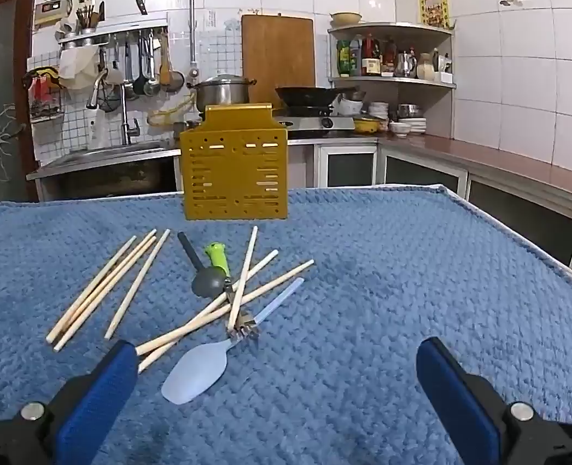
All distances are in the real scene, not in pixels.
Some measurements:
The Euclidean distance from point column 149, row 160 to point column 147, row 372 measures one hundred twenty-two centimetres.
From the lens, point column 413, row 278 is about thirty-three centimetres away.
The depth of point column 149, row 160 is one hundred twenty-seven centimetres.
